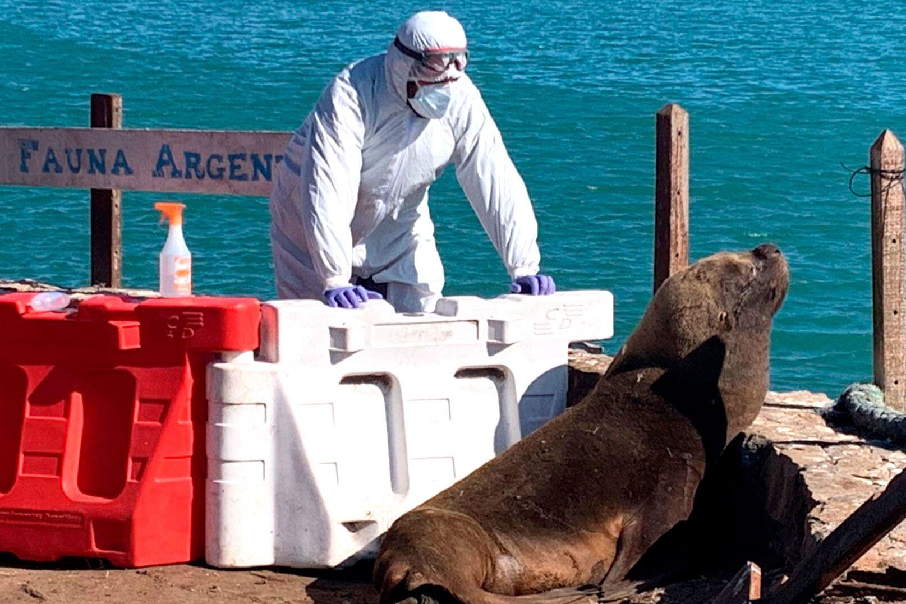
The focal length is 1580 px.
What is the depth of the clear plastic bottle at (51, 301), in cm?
639.1
